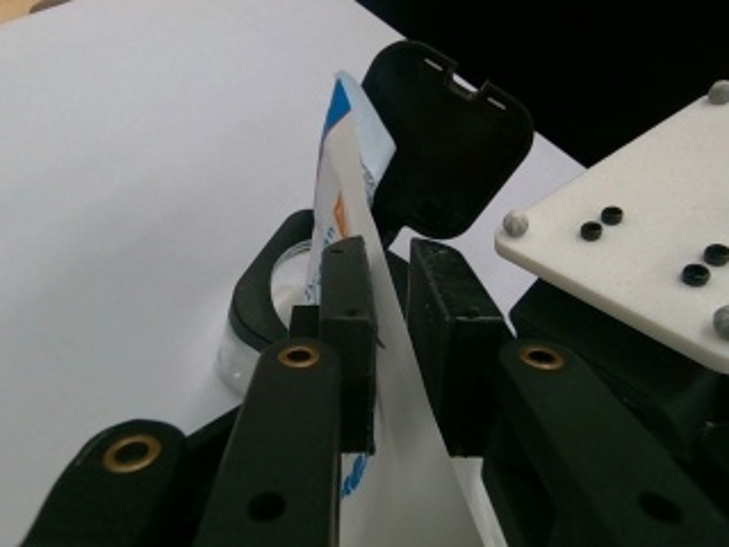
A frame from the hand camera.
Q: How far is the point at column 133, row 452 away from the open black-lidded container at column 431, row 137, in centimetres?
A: 17.9 cm
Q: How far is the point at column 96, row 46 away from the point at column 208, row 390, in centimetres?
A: 27.2 cm
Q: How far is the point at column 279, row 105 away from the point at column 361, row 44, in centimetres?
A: 13.0 cm
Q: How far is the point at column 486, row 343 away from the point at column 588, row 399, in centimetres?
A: 1.9 cm
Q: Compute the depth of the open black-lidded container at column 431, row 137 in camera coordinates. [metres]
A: 0.210 m
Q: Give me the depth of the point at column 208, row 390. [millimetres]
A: 256 mm
